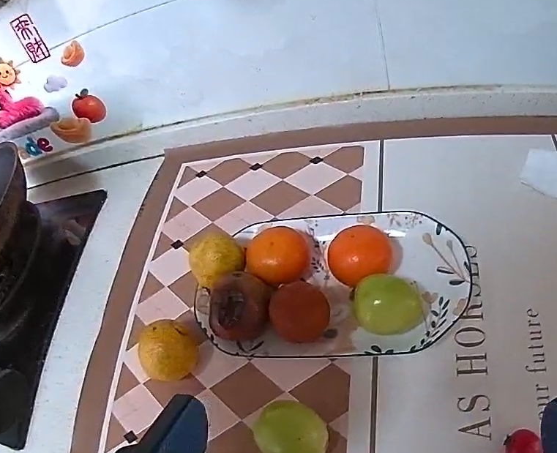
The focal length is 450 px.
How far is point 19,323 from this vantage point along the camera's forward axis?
0.572 meters

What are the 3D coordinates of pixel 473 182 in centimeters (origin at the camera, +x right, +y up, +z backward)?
(22.4, 5.5, -49.0)

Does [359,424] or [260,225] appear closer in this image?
[359,424]

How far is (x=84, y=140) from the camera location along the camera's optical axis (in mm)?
715

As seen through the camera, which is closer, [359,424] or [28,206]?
[359,424]

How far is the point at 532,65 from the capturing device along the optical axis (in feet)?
1.583

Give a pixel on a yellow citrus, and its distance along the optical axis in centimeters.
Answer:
[167, 350], 41.1 centimeters

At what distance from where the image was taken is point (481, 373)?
1.168ft

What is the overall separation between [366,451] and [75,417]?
336mm

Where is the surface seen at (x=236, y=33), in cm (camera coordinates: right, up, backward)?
(-6.2, 24.2, -53.2)

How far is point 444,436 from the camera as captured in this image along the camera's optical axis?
333mm

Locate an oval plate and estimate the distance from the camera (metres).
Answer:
(449, 276), 0.410 metres

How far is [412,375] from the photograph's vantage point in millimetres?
377

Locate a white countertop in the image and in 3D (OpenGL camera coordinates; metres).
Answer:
(119, 191), at (-0.251, 0.058, -0.681)

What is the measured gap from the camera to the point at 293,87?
58.9 cm

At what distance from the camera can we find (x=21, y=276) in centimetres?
55.7

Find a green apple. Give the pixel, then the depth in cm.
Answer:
(292, 433), 33.3 cm

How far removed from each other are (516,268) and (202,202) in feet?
1.307

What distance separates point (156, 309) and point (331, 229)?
0.736ft

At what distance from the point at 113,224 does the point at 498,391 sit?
547 mm
